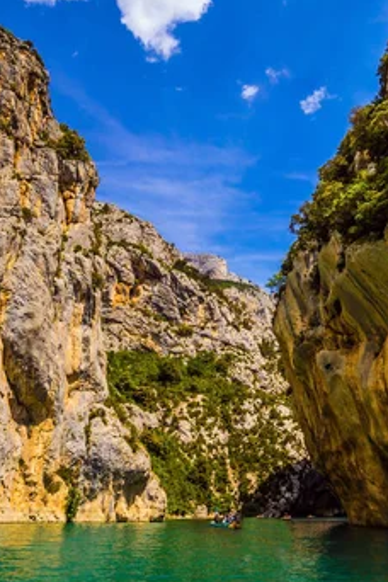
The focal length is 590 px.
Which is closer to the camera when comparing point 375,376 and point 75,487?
point 375,376

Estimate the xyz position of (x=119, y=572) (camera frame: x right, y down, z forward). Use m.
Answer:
(-2.17, 8.15, 17.68)

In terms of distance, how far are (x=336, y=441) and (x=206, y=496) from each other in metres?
34.0

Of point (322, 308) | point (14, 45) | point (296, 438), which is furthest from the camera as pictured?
point (296, 438)

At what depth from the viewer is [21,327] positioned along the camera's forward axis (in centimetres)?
4846

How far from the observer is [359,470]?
36.4 meters

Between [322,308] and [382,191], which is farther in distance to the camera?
[322,308]

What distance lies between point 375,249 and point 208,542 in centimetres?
1742

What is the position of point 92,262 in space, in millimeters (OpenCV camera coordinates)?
(-10572, -2991, 60869)

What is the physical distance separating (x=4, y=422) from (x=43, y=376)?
4740mm

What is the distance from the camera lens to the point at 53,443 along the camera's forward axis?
163ft

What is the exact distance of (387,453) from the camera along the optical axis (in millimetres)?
31302

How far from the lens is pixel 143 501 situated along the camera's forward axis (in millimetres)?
58392

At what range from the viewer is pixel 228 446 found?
73076 millimetres

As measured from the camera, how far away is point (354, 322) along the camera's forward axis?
30.2 meters

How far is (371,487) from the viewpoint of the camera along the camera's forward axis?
35.8 meters

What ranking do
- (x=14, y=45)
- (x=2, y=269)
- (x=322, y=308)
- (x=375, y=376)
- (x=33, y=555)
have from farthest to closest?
1. (x=14, y=45)
2. (x=2, y=269)
3. (x=322, y=308)
4. (x=375, y=376)
5. (x=33, y=555)

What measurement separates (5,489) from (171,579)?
104ft

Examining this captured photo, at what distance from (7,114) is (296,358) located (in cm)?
3616

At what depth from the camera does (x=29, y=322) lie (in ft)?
161

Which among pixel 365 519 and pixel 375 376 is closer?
pixel 375 376

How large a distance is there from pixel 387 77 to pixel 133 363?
2081 inches

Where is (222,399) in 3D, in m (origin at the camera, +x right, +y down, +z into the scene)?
(3.66, 14.12, 78.86)
